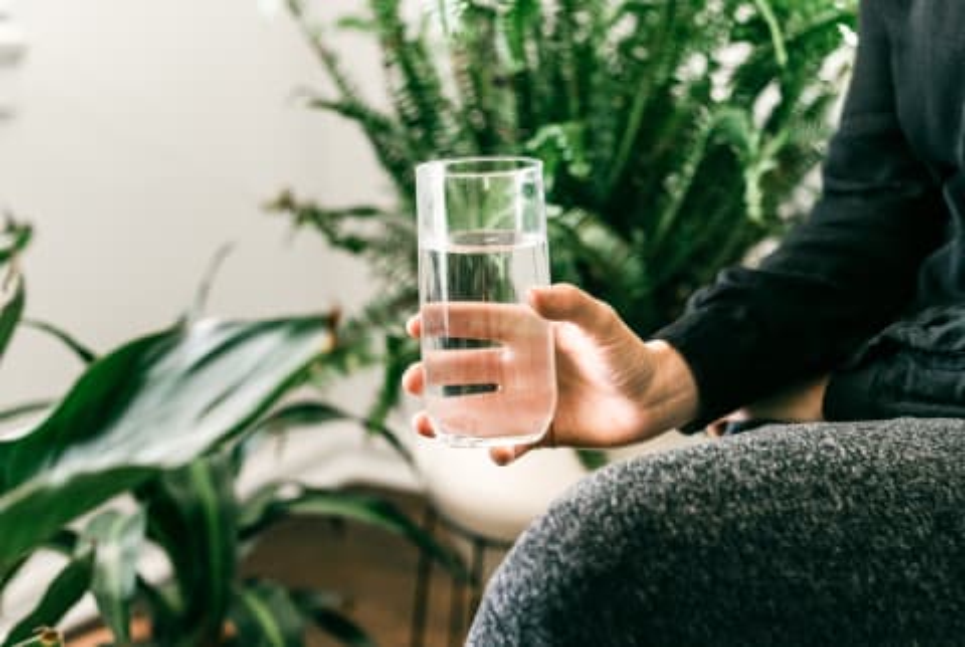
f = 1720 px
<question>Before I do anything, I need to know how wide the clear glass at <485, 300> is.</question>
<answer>Around 64 millimetres.</answer>
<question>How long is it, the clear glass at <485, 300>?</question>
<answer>Around 143 millimetres.</answer>
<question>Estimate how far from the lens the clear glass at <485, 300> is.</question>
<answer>Around 848 millimetres.</answer>
